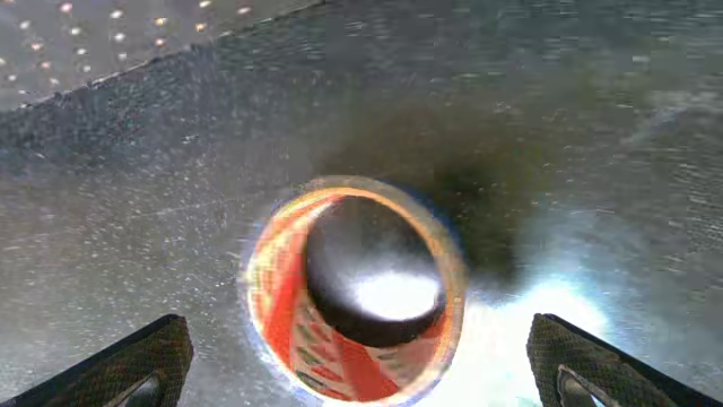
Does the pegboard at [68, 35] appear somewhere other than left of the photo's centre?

No

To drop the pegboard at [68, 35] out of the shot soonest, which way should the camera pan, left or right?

Right

